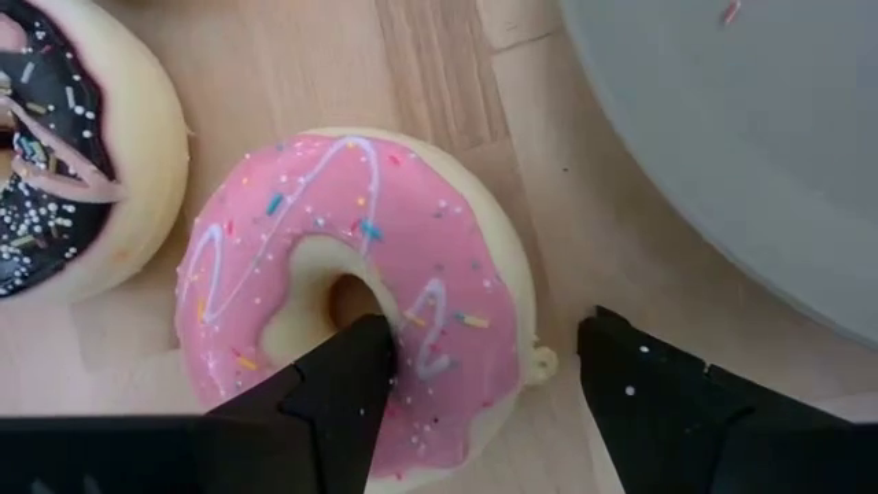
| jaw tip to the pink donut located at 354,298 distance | 3.2 centimetres |
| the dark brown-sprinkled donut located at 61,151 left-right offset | Left by 9.2 centimetres |
